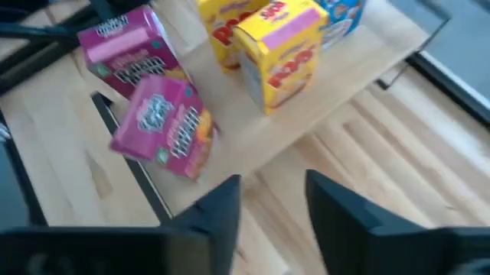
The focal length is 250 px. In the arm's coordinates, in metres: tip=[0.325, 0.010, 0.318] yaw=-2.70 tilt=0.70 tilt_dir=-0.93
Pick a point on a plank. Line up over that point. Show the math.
Plank: at (307, 99)
Where the gripper would land: (286, 211)
Gap right in the image ≈ 0.034 m
Gap up in the image ≈ 0.131 m
Image right, in the arm's axes = (cos(yaw), sin(yaw)) = (cos(-2.70), sin(-2.70)) = (-0.904, -0.427)
Image up, in the arm's axes = (-sin(yaw), cos(yaw)) = (0.427, -0.904)
Move = gap right × image right + gap up × image up = 0.034 × (-0.904, -0.427) + 0.131 × (0.427, -0.904) = (0.025, -0.133) m
New position = tip + move = (0.325, 0.010) + (0.025, -0.133) = (0.350, -0.123) m
Distance to move = √(0.025² + (-0.133)²) = 0.135 m
Already lined up (within 0.02 m)? 0.135 ≥ 0.02, so no
